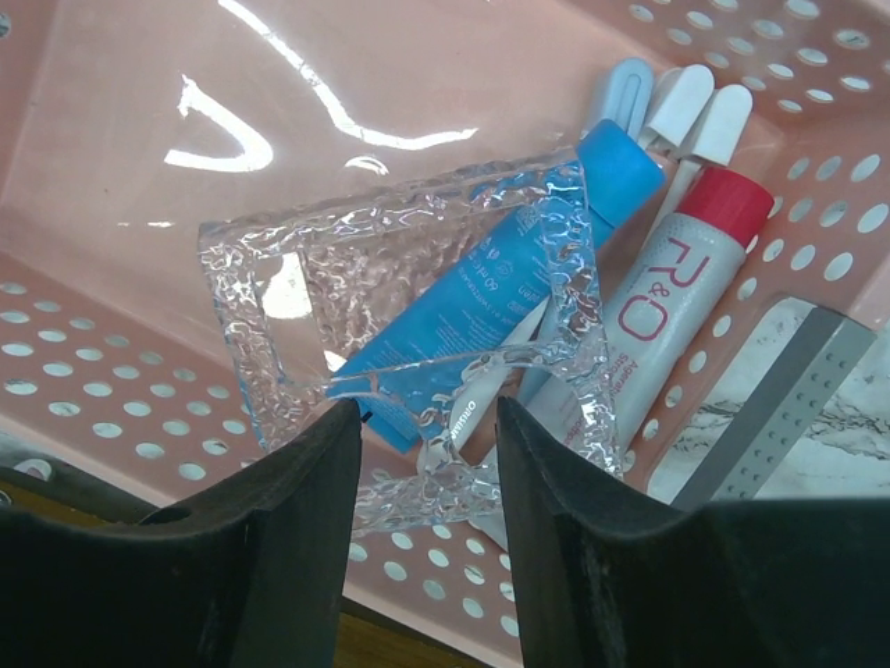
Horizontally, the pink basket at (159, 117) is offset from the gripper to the left.
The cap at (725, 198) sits 0.181 meters from the camera.
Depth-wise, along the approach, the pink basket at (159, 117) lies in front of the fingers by 0.123 meters.
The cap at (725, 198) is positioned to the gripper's right.
